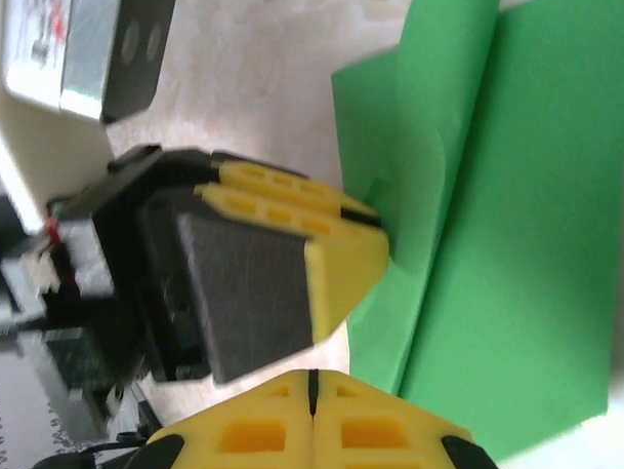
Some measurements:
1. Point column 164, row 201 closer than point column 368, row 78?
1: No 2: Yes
2
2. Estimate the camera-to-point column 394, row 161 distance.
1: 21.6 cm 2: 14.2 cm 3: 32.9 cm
2
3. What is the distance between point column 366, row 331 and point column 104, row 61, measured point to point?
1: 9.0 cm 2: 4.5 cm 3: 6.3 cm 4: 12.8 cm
4
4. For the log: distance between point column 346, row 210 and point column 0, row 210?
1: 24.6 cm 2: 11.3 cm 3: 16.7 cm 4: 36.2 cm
2
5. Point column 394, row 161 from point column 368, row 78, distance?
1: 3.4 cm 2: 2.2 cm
1
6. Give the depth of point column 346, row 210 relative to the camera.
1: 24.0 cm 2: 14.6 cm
2
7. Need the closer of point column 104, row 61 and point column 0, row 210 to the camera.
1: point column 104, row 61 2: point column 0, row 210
1
